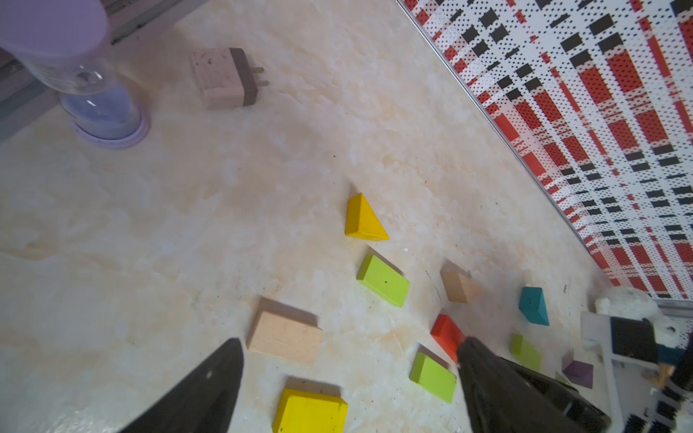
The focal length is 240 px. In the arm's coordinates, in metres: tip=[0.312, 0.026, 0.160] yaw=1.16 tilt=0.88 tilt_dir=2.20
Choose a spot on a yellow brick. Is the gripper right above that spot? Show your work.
Yellow brick: pixel (309, 412)
Spot straight below the gripper: (268, 314)
Gap right in the image: about 0.041 m
Gap up in the image: about -0.076 m
Image right, in the arm's axes = (cos(yaw), sin(yaw)) = (cos(1.16), sin(1.16)) = (0.399, 0.917)
Image up, in the arm's axes = (-sin(yaw), cos(yaw)) = (-0.917, 0.399)
Move = gap right * image right + gap up * image up = 0.041 * (0.399, 0.917) + (-0.076) * (-0.917, 0.399) = (0.086, 0.007) m
Target = tip + move = (0.312, 0.026) + (0.086, 0.007) = (0.398, 0.033) m
Distance to move = sqrt(0.086^2 + 0.007^2) = 0.086 m
Lined up (within 0.02 m)? 0.086 >= 0.02, so no
